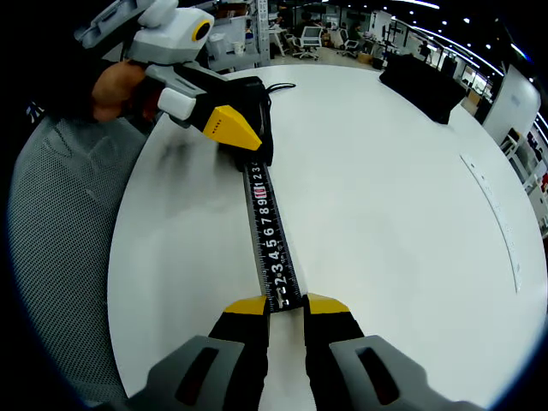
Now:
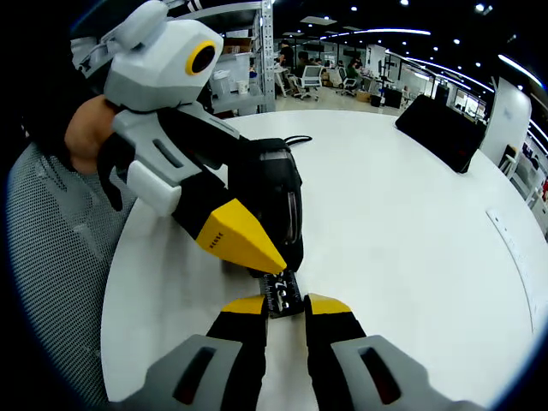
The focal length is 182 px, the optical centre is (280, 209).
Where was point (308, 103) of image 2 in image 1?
[308, 62]
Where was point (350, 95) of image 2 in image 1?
[351, 56]
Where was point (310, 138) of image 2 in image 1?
[294, 85]
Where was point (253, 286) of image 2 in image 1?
[237, 177]
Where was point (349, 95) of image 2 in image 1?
[351, 56]
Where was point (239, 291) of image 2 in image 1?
[226, 181]
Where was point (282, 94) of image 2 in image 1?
[281, 54]
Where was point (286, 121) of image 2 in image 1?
[276, 73]
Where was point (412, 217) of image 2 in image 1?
[375, 141]
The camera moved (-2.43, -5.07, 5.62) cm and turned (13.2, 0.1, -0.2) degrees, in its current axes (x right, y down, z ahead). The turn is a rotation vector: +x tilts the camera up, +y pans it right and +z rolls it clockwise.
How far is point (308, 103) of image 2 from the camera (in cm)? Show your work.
Match in image 1: (308, 62)
Lens distortion: too large to triangulate
Depth by eye ≈ 314.8 cm
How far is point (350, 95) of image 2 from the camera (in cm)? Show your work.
Match in image 1: (351, 56)
Lens distortion: too large to triangulate
Depth by eye ≈ 378.0 cm
